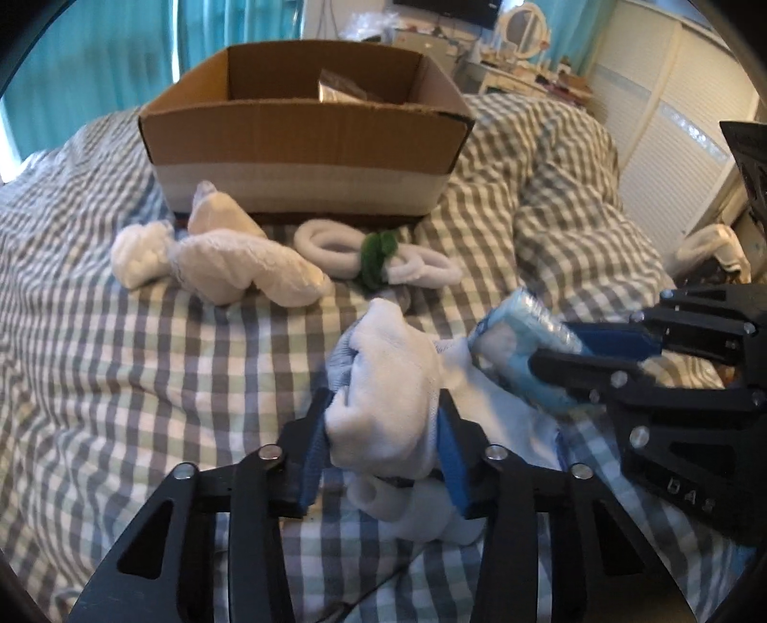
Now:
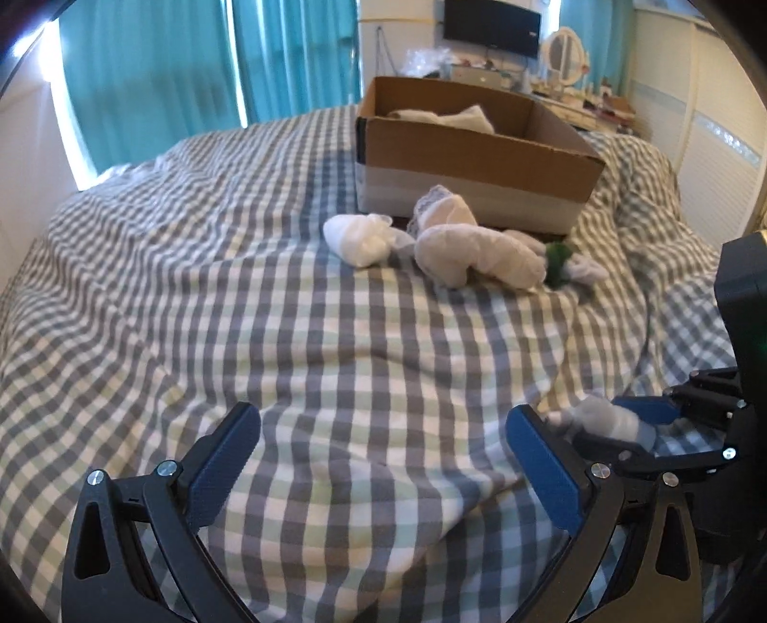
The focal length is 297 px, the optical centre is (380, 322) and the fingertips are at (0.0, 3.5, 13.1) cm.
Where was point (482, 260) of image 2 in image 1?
[232, 276]
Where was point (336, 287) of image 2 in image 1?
[114, 310]
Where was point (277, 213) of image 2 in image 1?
[108, 218]
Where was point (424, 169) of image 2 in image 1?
[227, 158]
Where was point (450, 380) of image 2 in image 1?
[198, 418]
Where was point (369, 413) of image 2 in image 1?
[123, 447]
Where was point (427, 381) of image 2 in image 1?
[179, 417]
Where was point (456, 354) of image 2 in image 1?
[202, 390]
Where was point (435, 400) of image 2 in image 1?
[180, 439]
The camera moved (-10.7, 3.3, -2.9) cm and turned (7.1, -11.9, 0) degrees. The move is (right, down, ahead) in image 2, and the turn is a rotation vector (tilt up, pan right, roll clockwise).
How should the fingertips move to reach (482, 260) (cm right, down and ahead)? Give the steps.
Same point in image 1: (232, 276)
Lens distortion: too large to triangulate
Depth ≈ 17.3 cm
Right of the camera ≈ 6.3 cm
Down from the camera ≈ -3.8 cm
From the fingertips = (right, down, depth) − fingertips = (6.3, -3.8, 17.3) − (0.0, 3.5, 13.1) = (6.3, -7.3, 4.2) cm
If I closed now, would that point be between the fingertips? no
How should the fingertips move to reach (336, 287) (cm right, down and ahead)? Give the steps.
Same point in image 1: (114, 310)
Lens distortion: too large to triangulate
Depth ≈ 18.9 cm
Right of the camera = (x − centre x) × depth ÷ focal length = (336 − 380) × 18.9 ÷ 297 = -2.8 cm
Down from the camera = (y − centre y) × depth ÷ focal length = (287 − 322) × 18.9 ÷ 297 = -2.2 cm
From the fingertips = (right, down, depth) − fingertips = (-2.8, -2.2, 18.9) − (0.0, 3.5, 13.1) = (-2.8, -5.7, 5.8) cm
If I closed now, would that point be between the fingertips? no
